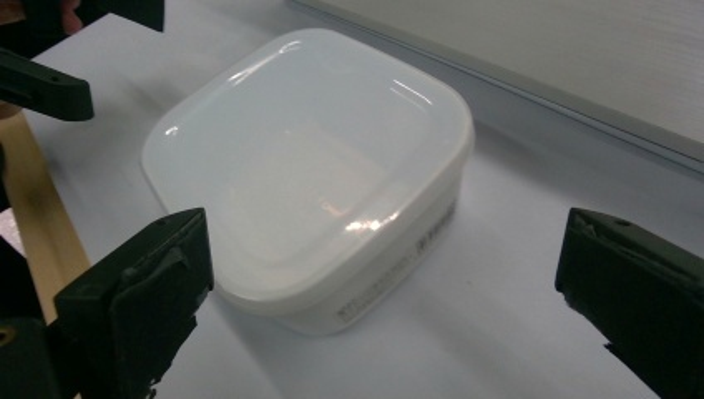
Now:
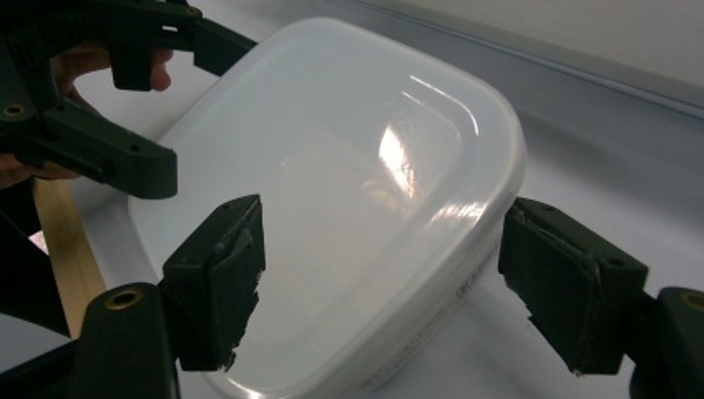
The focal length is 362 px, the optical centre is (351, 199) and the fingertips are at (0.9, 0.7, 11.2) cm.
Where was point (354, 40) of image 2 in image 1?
[345, 45]
